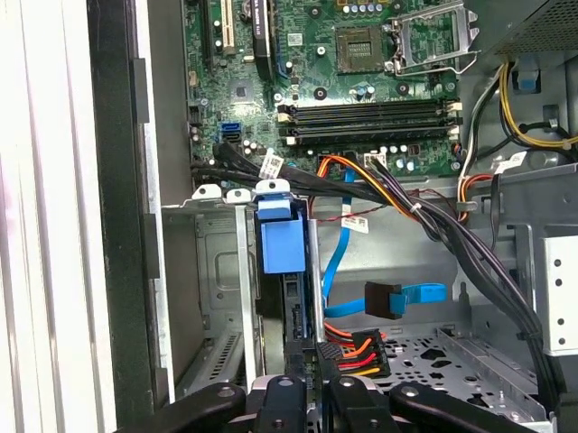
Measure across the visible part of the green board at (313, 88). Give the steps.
Actual size ≈ 24.3 cm
Opposite edges: (189, 88), (456, 88)
Size in the image = 456 - 189 = 267 px
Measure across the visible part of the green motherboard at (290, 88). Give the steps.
Actual size ≈ 24.4 cm
Opposite edges: (188, 88), (456, 88)
Size in the image = 456 - 188 = 268 px
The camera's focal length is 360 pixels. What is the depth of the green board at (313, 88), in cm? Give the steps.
Distance from the camera = focal length * actual size / size in the image = 360 * 24.3 / 267 = 32.8 cm
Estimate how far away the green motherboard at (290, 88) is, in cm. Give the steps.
Distance from the camera = focal length * actual size / size in the image = 360 * 24.4 / 268 = 32.8 cm
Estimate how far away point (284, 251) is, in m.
0.184
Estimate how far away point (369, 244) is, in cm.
34.5
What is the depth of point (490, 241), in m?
0.267
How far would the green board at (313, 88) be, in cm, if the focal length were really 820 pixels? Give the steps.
Distance from the camera = focal length * actual size / size in the image = 820 * 24.3 / 267 = 74.6 cm
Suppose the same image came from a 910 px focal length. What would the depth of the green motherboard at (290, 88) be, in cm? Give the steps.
Distance from the camera = focal length * actual size / size in the image = 910 * 24.4 / 268 = 82.9 cm
